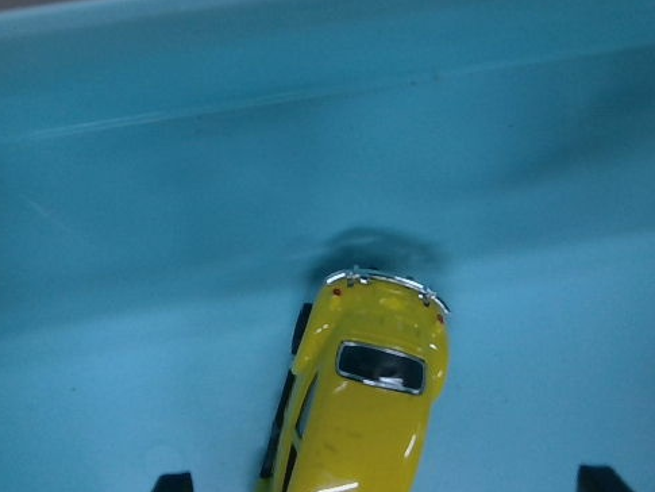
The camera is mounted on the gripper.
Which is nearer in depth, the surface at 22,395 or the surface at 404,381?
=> The surface at 404,381
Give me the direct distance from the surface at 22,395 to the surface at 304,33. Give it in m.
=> ~0.157 m
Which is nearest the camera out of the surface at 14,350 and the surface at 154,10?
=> The surface at 154,10
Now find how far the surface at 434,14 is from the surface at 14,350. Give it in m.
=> ~0.168 m
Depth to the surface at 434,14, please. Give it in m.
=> ~0.125 m
